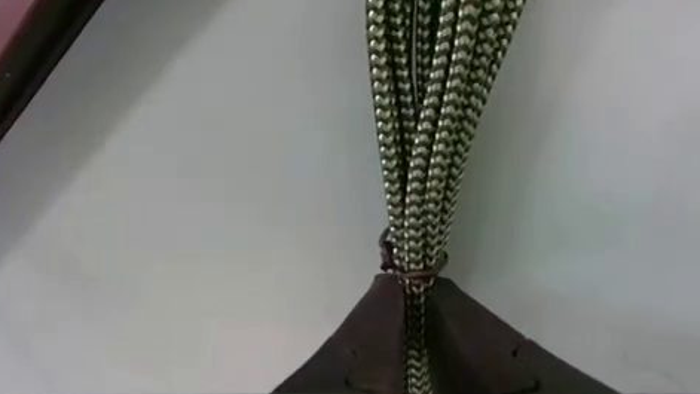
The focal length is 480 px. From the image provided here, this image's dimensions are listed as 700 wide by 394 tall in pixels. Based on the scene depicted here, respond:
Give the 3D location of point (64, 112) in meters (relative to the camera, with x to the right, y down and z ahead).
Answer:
(-0.073, -0.021, 0.126)

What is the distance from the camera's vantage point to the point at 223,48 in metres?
0.110

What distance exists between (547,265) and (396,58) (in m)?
0.056

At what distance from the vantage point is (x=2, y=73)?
111 mm

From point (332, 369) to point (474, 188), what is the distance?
0.188 feet

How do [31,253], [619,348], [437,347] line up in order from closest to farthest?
[437,347] → [619,348] → [31,253]

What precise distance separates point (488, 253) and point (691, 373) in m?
0.055

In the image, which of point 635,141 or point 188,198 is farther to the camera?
point 188,198

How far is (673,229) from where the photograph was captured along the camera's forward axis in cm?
9.7

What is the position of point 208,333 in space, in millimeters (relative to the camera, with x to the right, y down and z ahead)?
(-40, 39, 137)

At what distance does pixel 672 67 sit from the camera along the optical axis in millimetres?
88

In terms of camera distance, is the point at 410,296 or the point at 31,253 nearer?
the point at 410,296

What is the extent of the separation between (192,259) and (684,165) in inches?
4.63

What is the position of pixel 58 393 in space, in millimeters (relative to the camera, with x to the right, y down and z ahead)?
(-98, 66, 162)

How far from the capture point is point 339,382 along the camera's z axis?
0.059 metres

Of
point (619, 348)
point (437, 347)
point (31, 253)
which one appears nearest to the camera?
point (437, 347)

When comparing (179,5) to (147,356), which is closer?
(179,5)

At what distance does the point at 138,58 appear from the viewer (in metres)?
0.116

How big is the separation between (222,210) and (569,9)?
9.0 centimetres

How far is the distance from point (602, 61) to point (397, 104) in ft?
0.132

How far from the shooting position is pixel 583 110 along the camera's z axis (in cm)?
9.5

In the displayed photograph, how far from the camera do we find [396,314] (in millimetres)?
82

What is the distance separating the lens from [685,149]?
0.302 ft
